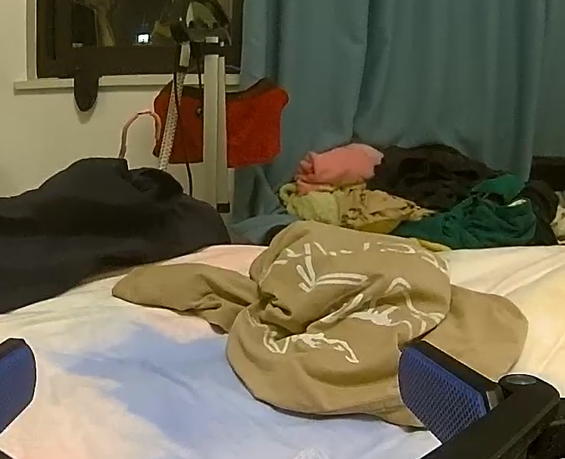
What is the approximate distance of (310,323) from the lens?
0.544 metres

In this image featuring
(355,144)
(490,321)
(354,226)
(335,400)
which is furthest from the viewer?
(355,144)

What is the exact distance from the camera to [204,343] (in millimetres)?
559

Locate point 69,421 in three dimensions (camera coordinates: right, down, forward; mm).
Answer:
(-174, 162, 428)

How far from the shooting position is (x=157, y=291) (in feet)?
2.022

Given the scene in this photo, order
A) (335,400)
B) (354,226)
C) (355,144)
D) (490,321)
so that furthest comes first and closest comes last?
1. (355,144)
2. (354,226)
3. (490,321)
4. (335,400)

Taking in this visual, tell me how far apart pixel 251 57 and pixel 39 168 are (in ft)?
2.810

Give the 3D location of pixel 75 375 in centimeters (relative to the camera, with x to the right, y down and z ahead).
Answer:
(-19.2, 14.0, 49.7)

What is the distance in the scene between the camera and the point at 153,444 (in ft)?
1.355

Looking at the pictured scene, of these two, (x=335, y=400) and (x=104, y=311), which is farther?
(x=104, y=311)

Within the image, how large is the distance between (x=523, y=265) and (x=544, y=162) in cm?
130.0

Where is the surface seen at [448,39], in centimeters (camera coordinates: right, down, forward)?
(55.5, -60.9, 172.4)

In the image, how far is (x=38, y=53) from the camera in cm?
181.5

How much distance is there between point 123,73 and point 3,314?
56.47 inches

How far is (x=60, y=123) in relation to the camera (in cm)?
185.1

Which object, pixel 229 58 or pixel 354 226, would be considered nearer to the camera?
pixel 354 226

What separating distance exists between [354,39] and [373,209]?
0.583 m

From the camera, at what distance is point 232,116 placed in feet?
4.662

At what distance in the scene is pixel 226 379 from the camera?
507 millimetres

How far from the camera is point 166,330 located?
0.571 metres

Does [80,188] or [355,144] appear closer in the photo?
[80,188]

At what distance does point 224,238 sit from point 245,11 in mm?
1046

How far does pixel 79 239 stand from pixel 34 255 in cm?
6.3
